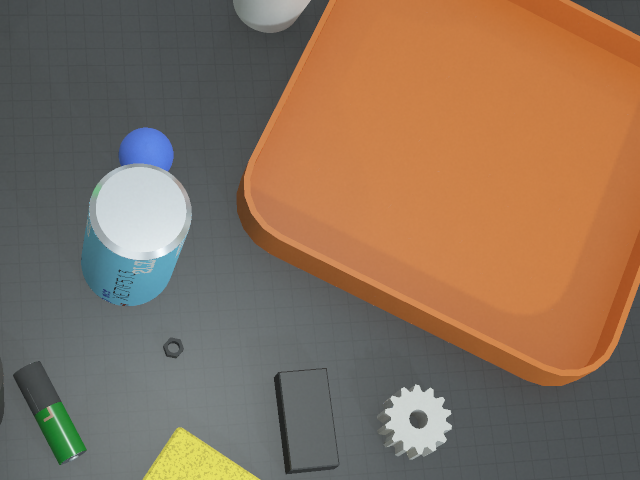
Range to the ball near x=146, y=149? about 98.4cm
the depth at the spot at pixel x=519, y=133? about 109.3cm
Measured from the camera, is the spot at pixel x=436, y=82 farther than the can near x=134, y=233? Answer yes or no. yes
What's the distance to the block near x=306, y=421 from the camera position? about 96.7cm
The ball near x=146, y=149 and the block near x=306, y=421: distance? about 22.5cm
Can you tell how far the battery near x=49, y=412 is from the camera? about 93.1cm
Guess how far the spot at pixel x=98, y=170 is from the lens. about 101.3cm
